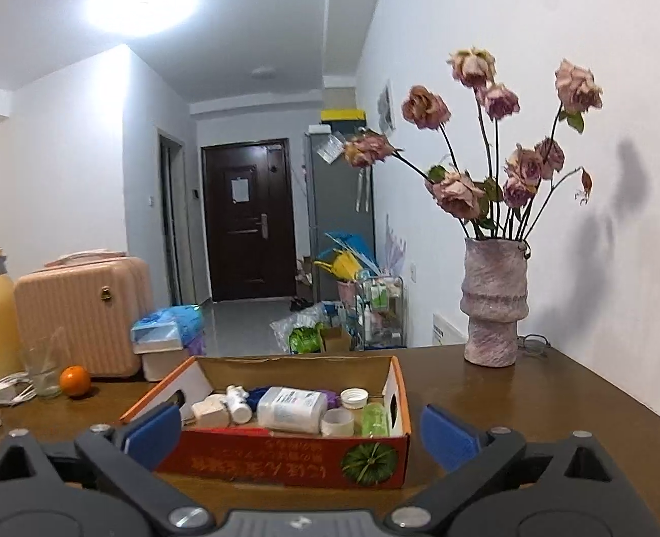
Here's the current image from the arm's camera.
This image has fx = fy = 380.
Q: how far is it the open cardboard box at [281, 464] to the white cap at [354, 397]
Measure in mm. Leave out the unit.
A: 205
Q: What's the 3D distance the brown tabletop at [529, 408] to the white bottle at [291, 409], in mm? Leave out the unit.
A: 357
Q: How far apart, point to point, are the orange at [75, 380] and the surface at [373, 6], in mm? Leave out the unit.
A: 2753
